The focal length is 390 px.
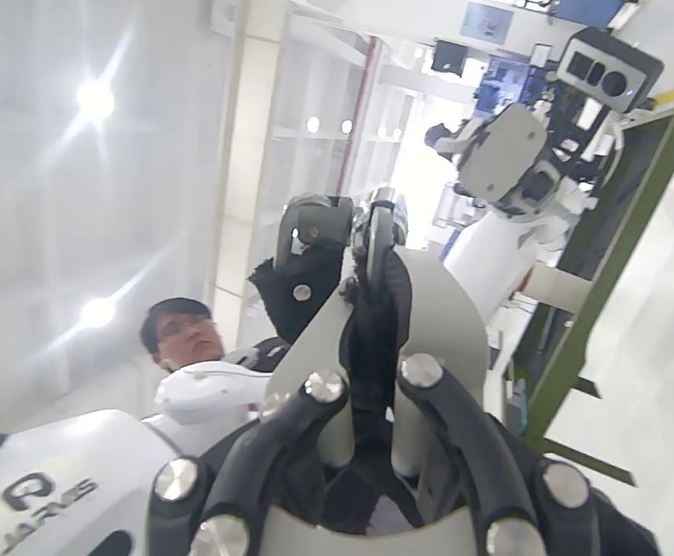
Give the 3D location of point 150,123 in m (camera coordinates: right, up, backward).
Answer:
(-1.592, 1.322, -3.455)

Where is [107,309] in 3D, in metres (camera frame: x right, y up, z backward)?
(-2.129, -0.298, -3.762)

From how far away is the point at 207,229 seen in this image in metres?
4.433

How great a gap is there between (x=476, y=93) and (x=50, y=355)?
17.718 feet

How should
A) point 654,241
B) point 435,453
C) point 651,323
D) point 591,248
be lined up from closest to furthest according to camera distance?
point 435,453 → point 651,323 → point 654,241 → point 591,248

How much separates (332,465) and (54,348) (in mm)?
4221

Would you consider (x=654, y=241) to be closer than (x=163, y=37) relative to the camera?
Yes

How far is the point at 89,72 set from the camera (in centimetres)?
292.6

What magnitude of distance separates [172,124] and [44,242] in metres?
1.443

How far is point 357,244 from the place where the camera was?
0.122 metres

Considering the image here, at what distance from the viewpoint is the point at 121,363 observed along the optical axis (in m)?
4.138

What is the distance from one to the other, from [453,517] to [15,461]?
0.421m

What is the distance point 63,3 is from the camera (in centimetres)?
262.2

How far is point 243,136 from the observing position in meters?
4.036

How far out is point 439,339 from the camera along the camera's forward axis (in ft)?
0.316

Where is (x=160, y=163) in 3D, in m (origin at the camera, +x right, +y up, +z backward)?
(-1.595, 1.041, -3.678)

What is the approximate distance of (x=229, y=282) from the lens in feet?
14.874

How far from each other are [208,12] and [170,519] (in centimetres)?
431.7

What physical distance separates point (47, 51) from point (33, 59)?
4.07 inches

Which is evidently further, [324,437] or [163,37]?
[163,37]

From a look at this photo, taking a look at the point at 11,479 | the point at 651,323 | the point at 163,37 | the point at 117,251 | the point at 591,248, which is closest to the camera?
the point at 11,479

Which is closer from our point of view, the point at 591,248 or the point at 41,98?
the point at 591,248

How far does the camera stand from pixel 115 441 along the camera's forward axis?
0.385m
